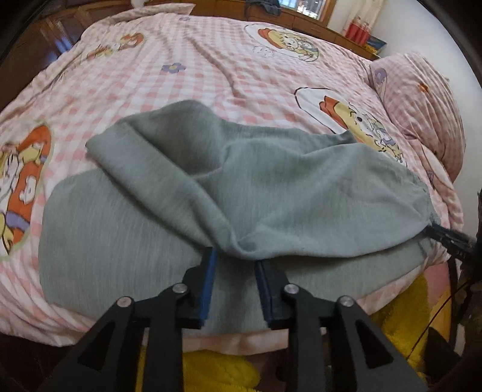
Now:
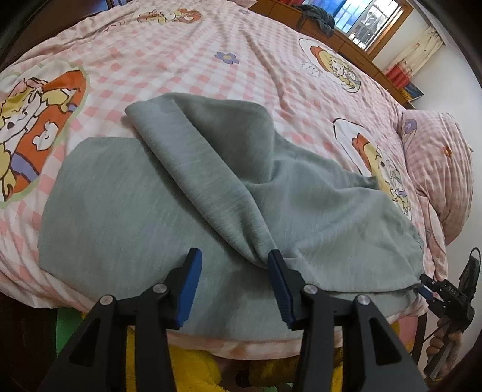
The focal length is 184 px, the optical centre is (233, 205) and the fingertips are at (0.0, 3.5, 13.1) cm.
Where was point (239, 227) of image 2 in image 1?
[195, 223]
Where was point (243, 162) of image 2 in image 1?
[191, 158]
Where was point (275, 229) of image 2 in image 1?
[236, 212]
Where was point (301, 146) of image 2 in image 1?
[257, 124]
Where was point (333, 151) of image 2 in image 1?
[298, 120]
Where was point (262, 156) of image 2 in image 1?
[206, 147]
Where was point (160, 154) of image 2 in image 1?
[117, 175]
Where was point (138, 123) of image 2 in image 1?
[97, 154]
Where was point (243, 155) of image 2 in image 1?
[188, 151]
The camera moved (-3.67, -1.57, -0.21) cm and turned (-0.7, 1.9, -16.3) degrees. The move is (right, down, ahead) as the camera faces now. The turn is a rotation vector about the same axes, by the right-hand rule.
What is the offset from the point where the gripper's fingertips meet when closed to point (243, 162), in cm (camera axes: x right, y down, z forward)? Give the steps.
In image 1: (191, 158)
Lens distortion: small
Without the rotation = (191, 158) rotated by (0.7, -1.9, 16.3) degrees = (200, 144)
Disparity in x = 200 − 243 = -43 px
Pixels from centre = 200 − 233 = -33 px
Depth = (focal length × move right − pixels from centre × move ahead) / disparity = (184 × (-3.67) − (-33) × (-0.21)) / (-43) = (-675.28 − 6.93) / (-43) = -682.21 / (-43) = 15.9 cm
Right of the camera = (x − centre x) × depth / focal length = (243 − 233) × 15.9 / 184 = 0.9 cm
Down from the camera = (y − centre y) × depth / focal length = (162 − 205) × 15.9 / 184 = -3.7 cm
Offset = (right, down, depth) − fingertips = (0.9, -3.7, 15.9) − (0.0, 3.5, 13.1) = (0.9, -7.2, 2.8) cm
Between the fingers? no
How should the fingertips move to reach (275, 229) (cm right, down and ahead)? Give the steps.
In image 1: (236, 212)
Lens distortion: small
Without the rotation = (236, 212) rotated by (0.7, -1.9, 16.3) degrees = (228, 209)
Disparity in x = 228 − 275 = -47 px
Pixels from centre = 228 − 233 = -5 px
Depth = (focal length × move right − pixels from centre × move ahead) / disparity = (184 × (-3.67) − (-5) × (-0.21)) / (-47) = (-675.28 − 1.05) / (-47) = -676.33 / (-47) = 14.4 cm
Right of the camera = (x − centre x) × depth / focal length = (275 − 233) × 14.4 / 184 = 3.3 cm
Down from the camera = (y − centre y) × depth / focal length = (229 − 205) × 14.4 / 184 = 1.9 cm
Offset = (right, down, depth) − fingertips = (3.3, 1.9, 14.4) − (0.0, 3.5, 13.1) = (3.3, -1.6, 1.3) cm
Between the fingers? no
